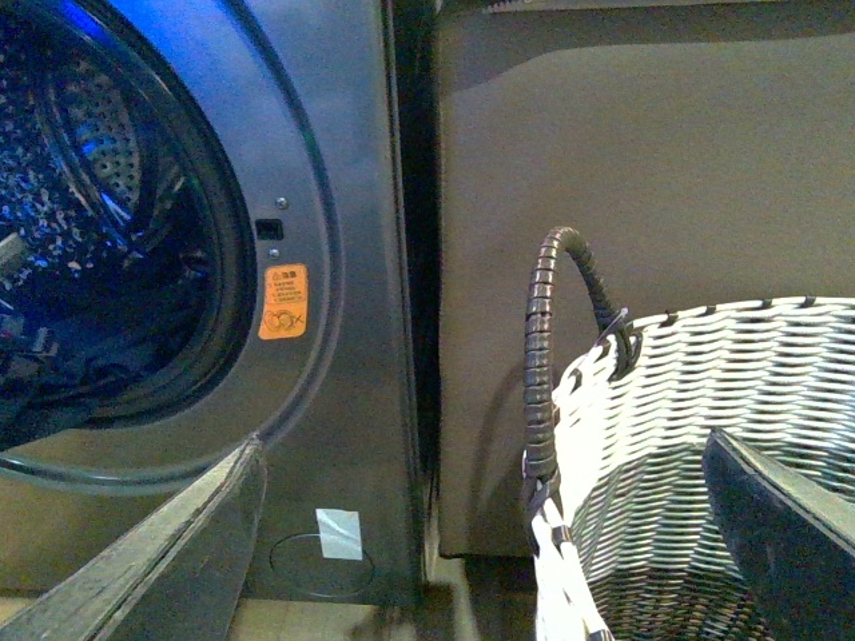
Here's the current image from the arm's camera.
How deep is the woven basket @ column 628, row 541 relative to the fingertips, in the gripper's pointing direction in cm? Digits only.
21.0
How deep is the dark looped handle relative to the fingertips, in the gripper's pointing direction in cm? Digits only.
7.1
So is the dark looped handle left of the fingers, or right of them?
right
Which way should you move, and how far in each direction, so you point directly at the woven basket in cm? Digits only. Count right and down as positive.
[15.4, 29.7]
